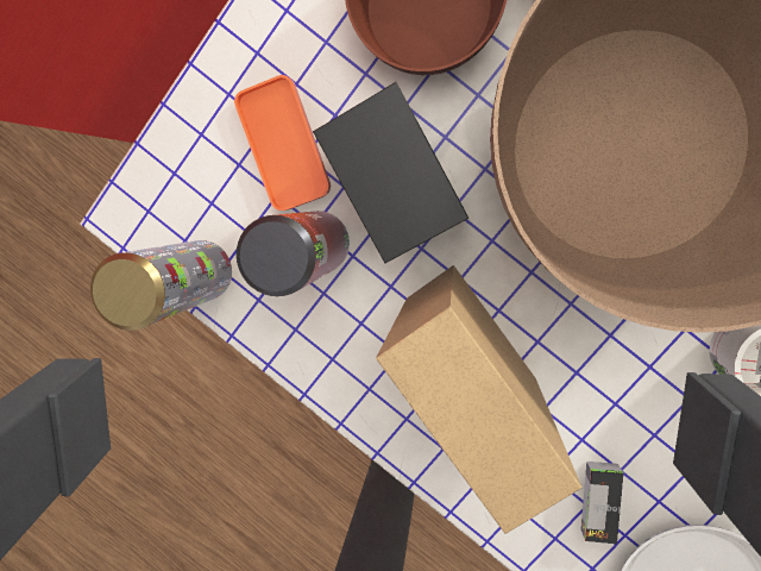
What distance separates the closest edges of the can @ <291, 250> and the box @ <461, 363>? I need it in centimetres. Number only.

6.2

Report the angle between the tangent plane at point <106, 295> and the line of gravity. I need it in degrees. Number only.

90

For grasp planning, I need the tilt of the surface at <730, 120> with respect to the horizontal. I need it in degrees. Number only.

0

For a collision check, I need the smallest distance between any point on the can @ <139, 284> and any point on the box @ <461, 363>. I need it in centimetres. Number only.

15.3

